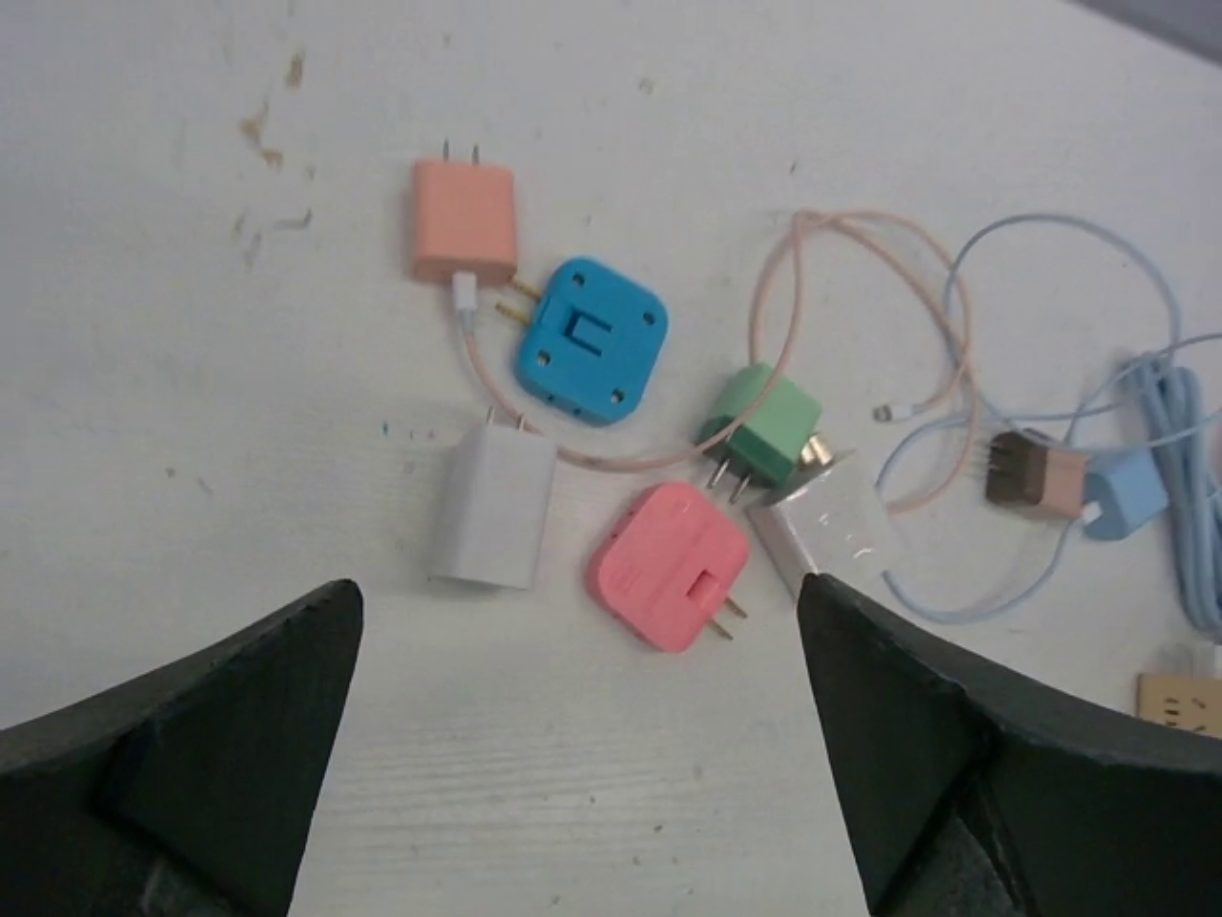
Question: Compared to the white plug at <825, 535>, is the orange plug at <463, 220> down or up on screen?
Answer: up

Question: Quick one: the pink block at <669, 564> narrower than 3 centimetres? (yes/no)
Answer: no

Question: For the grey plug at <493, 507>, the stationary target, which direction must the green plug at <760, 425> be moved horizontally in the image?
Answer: left

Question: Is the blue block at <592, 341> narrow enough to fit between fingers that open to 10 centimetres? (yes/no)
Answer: yes

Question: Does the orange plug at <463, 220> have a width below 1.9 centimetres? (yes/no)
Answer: no

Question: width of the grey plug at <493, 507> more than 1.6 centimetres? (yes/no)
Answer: yes

